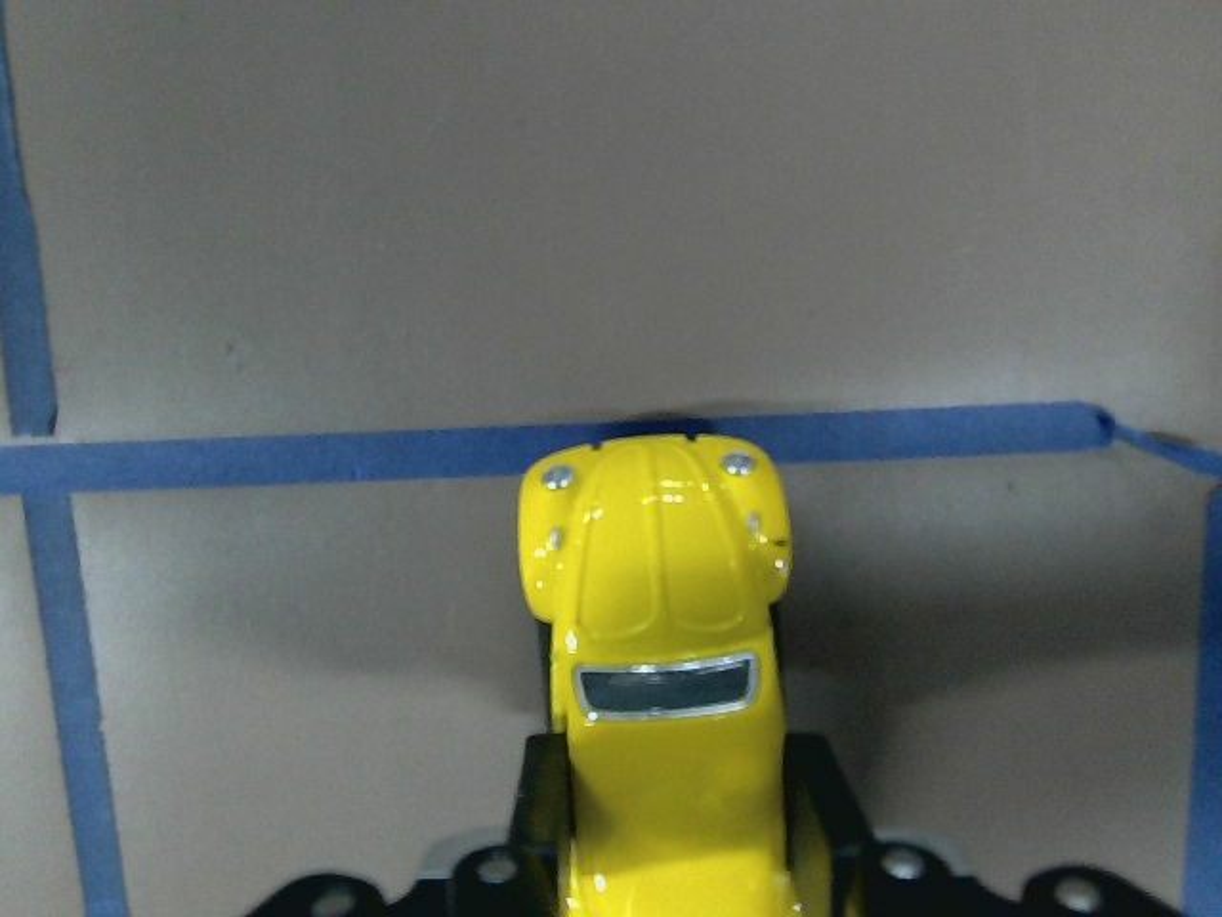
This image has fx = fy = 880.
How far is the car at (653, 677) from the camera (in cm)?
15.0
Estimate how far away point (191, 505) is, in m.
0.183
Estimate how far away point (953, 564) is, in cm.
18.3
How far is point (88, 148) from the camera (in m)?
0.173
